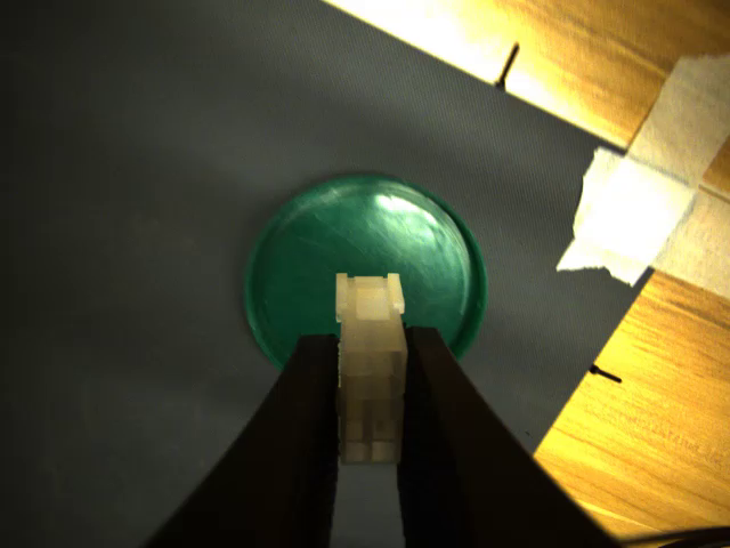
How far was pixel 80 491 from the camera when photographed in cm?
23.7

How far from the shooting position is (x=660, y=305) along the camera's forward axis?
224mm

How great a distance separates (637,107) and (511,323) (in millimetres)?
75

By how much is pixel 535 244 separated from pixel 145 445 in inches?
5.64

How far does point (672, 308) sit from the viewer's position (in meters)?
0.224

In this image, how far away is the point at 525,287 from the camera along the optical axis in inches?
8.72

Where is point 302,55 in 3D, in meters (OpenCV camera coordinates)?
(-0.018, -0.063, 0.200)

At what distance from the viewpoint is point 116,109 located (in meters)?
0.202

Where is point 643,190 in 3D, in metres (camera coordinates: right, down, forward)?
(0.085, -0.026, 0.214)

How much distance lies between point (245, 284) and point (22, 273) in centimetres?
7.0

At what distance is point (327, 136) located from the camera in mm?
206

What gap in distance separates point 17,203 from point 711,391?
23.0 cm

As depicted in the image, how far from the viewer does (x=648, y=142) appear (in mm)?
210

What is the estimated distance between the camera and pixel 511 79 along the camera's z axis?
0.669ft

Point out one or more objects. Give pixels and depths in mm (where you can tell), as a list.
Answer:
- white terminal (371, 376)
- green lid (366, 265): 215 mm
